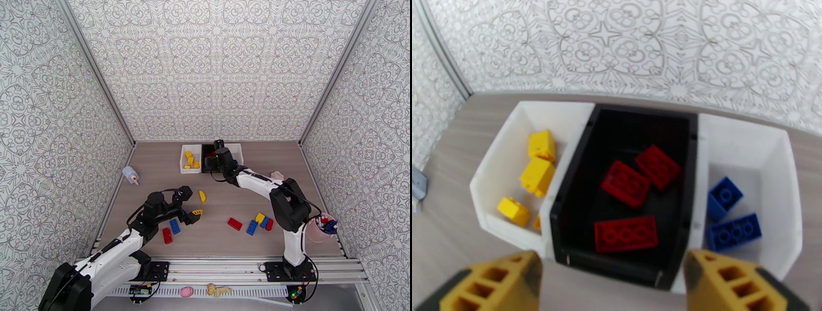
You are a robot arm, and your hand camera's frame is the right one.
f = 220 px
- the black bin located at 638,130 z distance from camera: 254 mm.
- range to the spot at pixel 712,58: 279 mm.
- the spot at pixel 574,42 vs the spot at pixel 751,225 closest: The spot at pixel 751,225.
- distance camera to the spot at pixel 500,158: 250 mm.
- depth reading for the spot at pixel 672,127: 233 mm.
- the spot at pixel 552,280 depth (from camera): 213 mm.
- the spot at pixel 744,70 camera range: 271 mm.
